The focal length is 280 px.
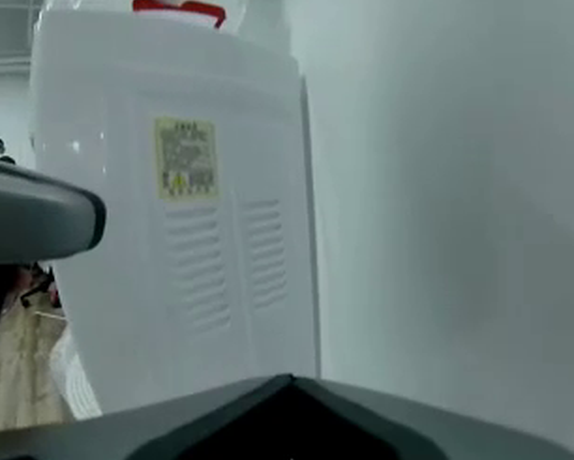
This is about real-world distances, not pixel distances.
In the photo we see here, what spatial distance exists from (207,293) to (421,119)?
9.97 inches

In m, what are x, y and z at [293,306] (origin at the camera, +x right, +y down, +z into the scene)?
(0.007, 0.093, 0.335)

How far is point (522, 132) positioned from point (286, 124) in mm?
227

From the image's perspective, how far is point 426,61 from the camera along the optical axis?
215 mm

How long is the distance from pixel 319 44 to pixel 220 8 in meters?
0.118

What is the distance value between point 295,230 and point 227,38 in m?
0.213

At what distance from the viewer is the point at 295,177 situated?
0.318 metres

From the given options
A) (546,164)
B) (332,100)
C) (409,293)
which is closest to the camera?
(546,164)

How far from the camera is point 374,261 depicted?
0.957 feet

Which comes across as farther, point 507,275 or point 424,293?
point 424,293

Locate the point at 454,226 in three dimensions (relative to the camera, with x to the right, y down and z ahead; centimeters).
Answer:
(14.6, -0.4, 22.4)

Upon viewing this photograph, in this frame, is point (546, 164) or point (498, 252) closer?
point (546, 164)

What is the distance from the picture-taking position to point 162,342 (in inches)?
9.08

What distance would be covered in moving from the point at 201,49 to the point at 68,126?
132 mm

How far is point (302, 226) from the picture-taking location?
1.092 feet

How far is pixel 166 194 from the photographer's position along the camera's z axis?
225 mm

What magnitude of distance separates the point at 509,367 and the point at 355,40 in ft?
1.162

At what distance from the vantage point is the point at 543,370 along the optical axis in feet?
0.571

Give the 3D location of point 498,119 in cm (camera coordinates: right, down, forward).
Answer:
(16.5, -8.9, 18.3)

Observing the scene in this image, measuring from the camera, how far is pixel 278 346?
0.324 meters

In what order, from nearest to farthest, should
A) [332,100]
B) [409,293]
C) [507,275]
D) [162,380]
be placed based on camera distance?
[507,275]
[162,380]
[409,293]
[332,100]

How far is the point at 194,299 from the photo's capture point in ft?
0.818

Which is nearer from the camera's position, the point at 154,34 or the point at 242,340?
the point at 154,34
